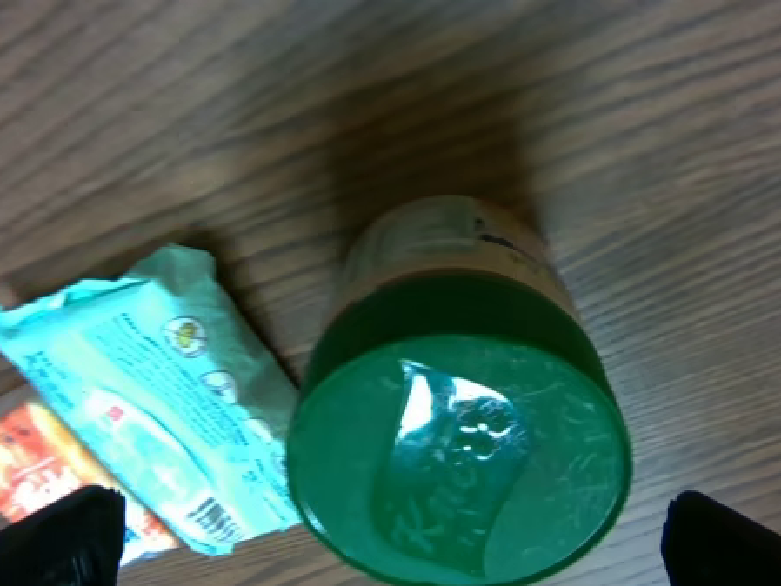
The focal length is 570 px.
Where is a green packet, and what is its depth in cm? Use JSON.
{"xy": [136, 350], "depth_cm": 16.2}
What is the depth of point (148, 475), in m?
0.19
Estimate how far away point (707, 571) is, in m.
0.08
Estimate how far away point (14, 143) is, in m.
0.17
